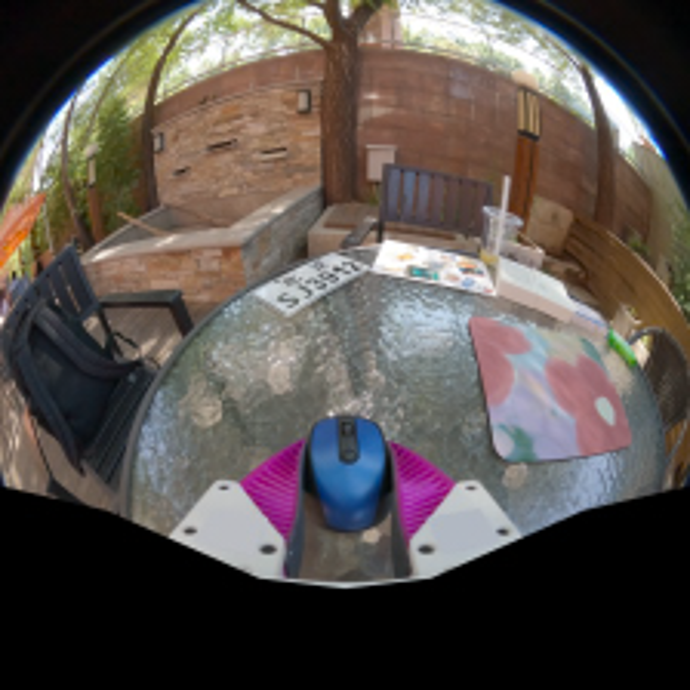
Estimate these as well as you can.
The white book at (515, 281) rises 28 mm from the table.
